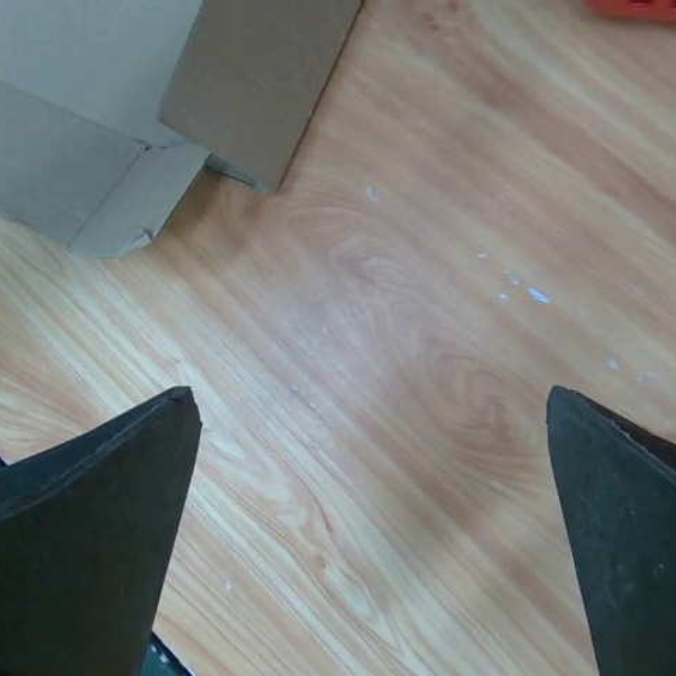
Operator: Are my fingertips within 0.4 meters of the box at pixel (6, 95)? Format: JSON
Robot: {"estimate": true}
